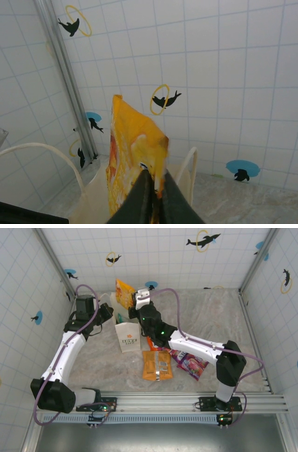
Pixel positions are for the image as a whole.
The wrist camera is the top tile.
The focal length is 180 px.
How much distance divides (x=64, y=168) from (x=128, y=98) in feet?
1.18

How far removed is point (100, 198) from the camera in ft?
0.79

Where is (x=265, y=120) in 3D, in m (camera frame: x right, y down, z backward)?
(0.287, 0.020, -0.453)

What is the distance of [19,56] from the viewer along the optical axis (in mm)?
503

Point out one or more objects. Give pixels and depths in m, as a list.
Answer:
- packet (129, 154): 0.113 m

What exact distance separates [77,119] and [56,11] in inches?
14.31

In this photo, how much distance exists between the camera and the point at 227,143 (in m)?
0.52

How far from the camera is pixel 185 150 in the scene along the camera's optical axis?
591mm

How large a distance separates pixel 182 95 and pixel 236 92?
5.52 inches

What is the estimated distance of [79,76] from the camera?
0.63 metres

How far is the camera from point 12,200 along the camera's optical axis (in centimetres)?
51.0

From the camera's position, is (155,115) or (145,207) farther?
(155,115)

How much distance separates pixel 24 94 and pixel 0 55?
115 millimetres

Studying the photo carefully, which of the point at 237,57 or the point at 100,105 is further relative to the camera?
the point at 100,105

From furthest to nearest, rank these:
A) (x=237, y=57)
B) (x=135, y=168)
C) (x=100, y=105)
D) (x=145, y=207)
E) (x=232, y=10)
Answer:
(x=100, y=105)
(x=237, y=57)
(x=232, y=10)
(x=135, y=168)
(x=145, y=207)

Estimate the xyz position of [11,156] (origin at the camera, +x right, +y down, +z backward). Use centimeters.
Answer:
(-38.7, 12.2, -50.0)

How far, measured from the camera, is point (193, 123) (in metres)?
0.54

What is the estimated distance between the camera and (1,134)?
0.16 m
